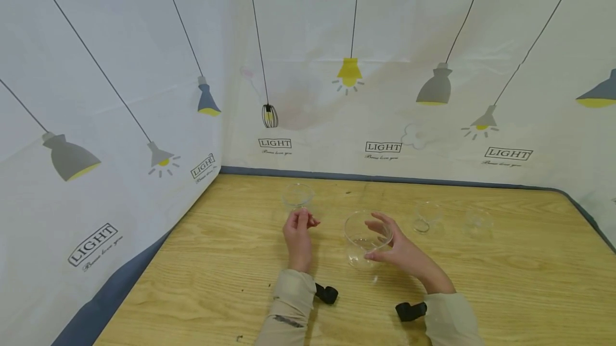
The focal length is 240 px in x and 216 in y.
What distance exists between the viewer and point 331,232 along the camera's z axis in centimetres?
58.5

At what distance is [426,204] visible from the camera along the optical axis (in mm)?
536

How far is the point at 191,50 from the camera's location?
0.505 meters

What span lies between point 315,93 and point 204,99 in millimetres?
261

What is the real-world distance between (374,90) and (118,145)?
0.542m

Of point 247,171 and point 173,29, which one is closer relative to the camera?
point 173,29

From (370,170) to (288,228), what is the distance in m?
0.317

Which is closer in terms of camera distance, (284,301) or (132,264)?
(284,301)

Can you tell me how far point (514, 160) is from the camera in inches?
23.28

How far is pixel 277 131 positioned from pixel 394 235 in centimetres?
40.0

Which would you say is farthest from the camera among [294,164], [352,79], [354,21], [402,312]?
[294,164]

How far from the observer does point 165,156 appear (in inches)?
21.91

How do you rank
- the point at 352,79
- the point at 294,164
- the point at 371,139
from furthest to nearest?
the point at 294,164
the point at 371,139
the point at 352,79

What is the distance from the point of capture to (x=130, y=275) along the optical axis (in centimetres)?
54.1

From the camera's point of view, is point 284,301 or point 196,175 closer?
point 284,301

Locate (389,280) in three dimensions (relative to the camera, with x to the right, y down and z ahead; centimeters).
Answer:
(16.7, 24.5, 49.4)

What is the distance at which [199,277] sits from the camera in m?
0.528

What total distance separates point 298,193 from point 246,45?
1.261ft

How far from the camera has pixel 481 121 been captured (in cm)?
55.0

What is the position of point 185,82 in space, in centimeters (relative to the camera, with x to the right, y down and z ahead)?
(-26.7, -22.0, 52.9)

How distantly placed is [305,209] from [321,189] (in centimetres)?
19.6

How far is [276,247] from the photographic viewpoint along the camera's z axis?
568mm

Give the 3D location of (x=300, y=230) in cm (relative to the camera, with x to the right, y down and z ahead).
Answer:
(-1.3, 12.9, 48.8)
